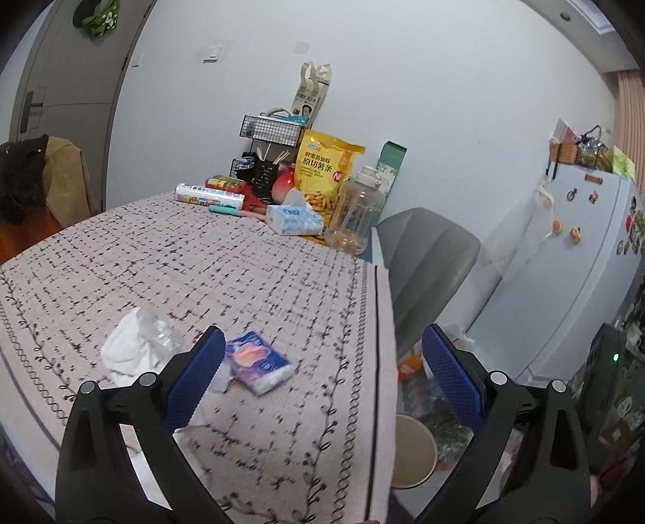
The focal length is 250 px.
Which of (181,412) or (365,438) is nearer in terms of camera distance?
(181,412)

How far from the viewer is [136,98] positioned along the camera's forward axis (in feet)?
3.310

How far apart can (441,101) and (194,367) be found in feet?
3.862

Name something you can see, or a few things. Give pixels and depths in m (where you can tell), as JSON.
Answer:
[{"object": "crumpled white tissue", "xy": [123, 350], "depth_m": 0.173}, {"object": "white fridge", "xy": [572, 262]}, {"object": "clear jar", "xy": [357, 210]}, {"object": "wire rack", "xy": [270, 133]}, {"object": "patterned tablecloth", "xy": [201, 273], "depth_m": 0.379}, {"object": "yellow snack bag", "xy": [327, 169], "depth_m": 0.756}]

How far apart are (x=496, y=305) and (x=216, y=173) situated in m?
1.567

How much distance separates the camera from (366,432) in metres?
0.223

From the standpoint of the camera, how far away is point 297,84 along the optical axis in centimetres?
90.8

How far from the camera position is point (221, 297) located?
0.347 meters

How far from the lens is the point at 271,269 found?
465 millimetres

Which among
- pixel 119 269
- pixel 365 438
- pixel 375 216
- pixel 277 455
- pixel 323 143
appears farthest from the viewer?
pixel 323 143

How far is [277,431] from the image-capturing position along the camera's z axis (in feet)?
0.652

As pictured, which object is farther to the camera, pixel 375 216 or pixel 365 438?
pixel 375 216

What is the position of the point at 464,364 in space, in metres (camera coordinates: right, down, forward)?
(0.052, 0.039, 0.074)

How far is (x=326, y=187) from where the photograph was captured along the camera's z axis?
0.769 m

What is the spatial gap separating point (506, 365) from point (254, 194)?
1281mm

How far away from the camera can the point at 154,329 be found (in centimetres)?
17.2

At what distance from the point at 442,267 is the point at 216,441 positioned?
31.35 inches

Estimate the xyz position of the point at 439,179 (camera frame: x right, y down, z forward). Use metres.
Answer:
(0.509, -0.341, 0.953)
